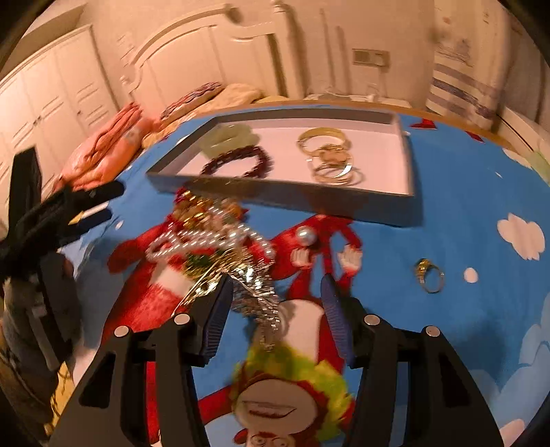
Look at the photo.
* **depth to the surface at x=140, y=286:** 15.6 centimetres
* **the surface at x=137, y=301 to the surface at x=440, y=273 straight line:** 23.8 centimetres
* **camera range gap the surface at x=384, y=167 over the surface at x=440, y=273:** 8.0 centimetres
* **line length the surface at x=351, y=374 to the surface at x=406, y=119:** 35.1 centimetres
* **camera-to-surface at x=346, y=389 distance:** 8.5 centimetres
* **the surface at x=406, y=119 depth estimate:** 26.3 centimetres
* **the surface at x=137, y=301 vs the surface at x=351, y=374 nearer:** the surface at x=351, y=374
